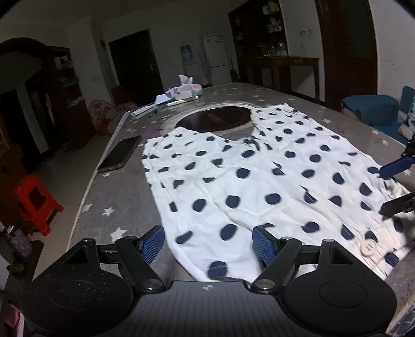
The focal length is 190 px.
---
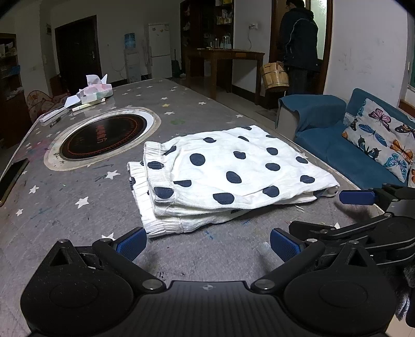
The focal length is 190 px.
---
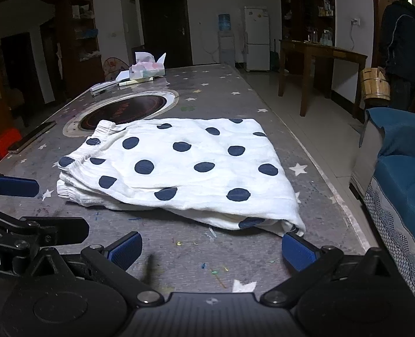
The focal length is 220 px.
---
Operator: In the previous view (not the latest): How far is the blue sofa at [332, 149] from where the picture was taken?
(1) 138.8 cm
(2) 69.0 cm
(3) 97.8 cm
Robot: 3
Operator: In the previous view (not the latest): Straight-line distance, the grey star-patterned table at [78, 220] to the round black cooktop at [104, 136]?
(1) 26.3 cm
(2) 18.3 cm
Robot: 1
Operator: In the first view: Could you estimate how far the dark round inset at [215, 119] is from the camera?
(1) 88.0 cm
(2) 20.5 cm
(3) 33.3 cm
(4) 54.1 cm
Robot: 4
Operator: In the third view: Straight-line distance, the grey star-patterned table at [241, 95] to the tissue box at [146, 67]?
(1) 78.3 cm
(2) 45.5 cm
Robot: 2
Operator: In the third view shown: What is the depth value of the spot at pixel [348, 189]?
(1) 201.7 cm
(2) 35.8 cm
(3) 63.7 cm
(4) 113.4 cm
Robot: 4
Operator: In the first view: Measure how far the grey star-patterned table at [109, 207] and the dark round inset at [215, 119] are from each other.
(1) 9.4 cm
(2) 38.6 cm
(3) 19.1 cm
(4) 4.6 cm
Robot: 2
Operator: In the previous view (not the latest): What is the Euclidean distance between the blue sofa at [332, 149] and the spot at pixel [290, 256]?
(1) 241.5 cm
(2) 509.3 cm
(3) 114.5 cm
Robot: 3
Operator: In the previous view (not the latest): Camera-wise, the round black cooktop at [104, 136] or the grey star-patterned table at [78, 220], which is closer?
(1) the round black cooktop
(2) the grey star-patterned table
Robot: 2
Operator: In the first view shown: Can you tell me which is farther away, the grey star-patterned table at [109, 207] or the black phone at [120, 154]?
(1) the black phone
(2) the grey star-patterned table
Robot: 1
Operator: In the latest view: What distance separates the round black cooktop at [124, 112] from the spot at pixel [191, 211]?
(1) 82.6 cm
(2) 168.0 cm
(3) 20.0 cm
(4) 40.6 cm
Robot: 4
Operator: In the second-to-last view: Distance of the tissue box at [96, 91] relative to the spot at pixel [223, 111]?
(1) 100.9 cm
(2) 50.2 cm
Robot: 2
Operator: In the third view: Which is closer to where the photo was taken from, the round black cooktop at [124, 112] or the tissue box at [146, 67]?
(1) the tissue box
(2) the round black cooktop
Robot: 2
